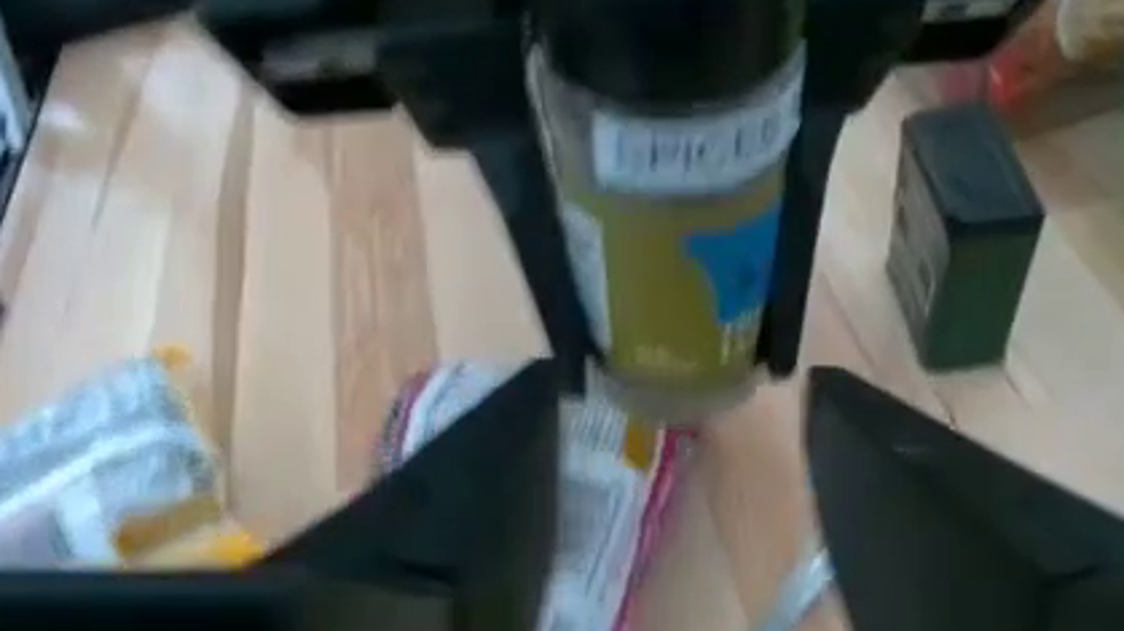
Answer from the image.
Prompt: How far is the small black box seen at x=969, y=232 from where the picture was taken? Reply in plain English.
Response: The camera is separated from the small black box seen at x=969, y=232 by 0.270 m.

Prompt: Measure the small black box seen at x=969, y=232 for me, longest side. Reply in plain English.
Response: The physical length of the small black box seen at x=969, y=232 comes to roughly 0.098 m.

